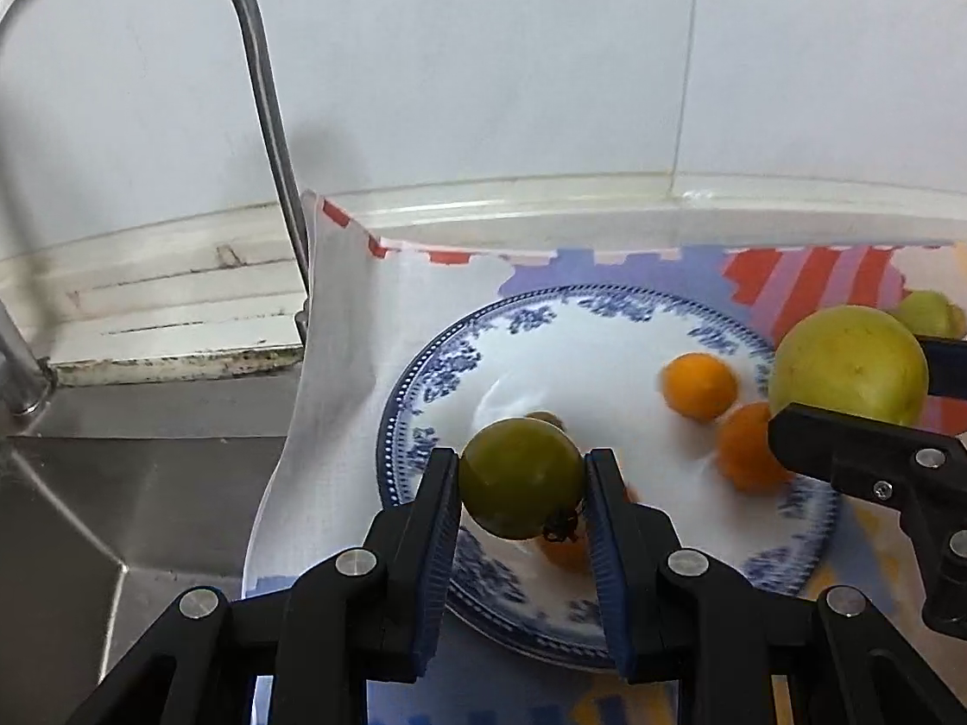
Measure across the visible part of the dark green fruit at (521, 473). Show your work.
True size: about 2.7 cm
Edge pixels: (521, 418), (521, 539)
Size in pixels = 539 - 418 = 121 px
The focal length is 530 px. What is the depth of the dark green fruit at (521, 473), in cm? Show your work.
Depth = focal length * true size / size in pixels = 530 * 2.7 / 121 = 11.8 cm
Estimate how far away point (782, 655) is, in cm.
6.2
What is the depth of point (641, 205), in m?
0.339
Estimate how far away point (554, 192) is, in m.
0.336
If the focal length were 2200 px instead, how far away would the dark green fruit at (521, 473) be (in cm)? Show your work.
Depth = focal length * true size / size in pixels = 2200 * 2.7 / 121 = 49.1 cm
